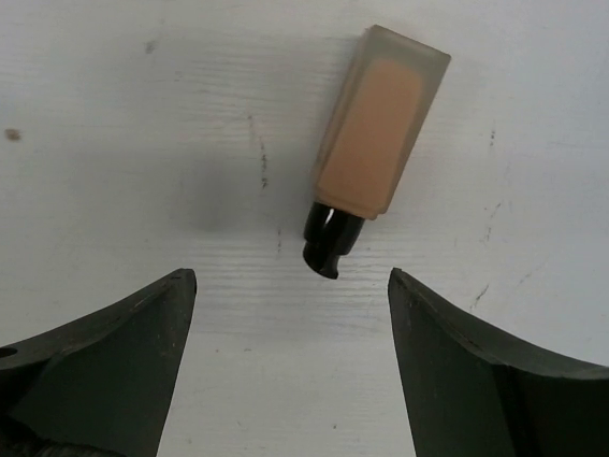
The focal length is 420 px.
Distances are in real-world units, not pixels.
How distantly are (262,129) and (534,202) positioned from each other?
0.442 ft

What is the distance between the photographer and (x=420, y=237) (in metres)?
0.205

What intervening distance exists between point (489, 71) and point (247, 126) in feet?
0.358

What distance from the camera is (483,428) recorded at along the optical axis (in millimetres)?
70

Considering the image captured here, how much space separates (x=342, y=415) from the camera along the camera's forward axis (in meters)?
0.233

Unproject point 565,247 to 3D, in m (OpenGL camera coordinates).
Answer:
(0.132, -0.010, -0.209)

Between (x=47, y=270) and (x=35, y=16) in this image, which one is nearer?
(x=35, y=16)

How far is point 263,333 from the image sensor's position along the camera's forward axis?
21.6 cm

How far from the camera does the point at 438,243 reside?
206 millimetres

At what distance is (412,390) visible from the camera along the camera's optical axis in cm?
11.7

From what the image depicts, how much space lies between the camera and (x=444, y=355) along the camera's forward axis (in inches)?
3.57

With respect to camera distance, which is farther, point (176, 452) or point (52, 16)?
point (176, 452)

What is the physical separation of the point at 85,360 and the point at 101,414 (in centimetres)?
1.4

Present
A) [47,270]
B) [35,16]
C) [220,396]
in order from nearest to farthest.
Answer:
[35,16] → [47,270] → [220,396]

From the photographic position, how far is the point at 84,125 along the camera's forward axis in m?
0.184

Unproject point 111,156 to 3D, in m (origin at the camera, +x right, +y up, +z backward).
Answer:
(-0.086, 0.032, -0.188)

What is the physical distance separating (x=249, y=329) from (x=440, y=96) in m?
0.145

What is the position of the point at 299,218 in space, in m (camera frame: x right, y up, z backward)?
(-0.003, 0.005, -0.200)

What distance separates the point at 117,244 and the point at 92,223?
15 millimetres

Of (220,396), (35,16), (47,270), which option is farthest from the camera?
(220,396)

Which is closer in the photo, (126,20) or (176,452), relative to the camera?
(126,20)

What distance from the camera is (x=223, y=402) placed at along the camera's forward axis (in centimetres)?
22.7
